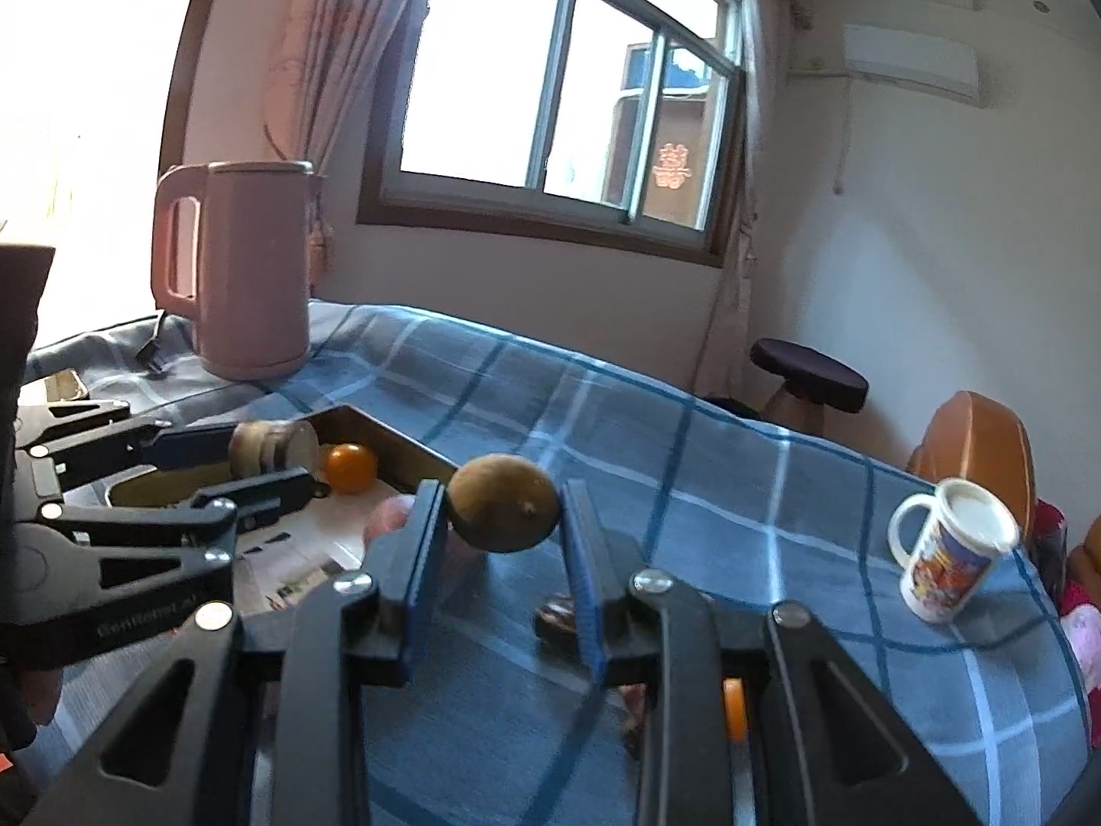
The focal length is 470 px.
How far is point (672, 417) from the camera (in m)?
0.421
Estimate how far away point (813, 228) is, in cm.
201.1
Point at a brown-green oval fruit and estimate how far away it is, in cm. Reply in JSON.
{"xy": [502, 502], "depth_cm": 10.8}
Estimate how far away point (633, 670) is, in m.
0.064
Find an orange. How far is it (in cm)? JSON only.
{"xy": [349, 468], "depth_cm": 30.7}
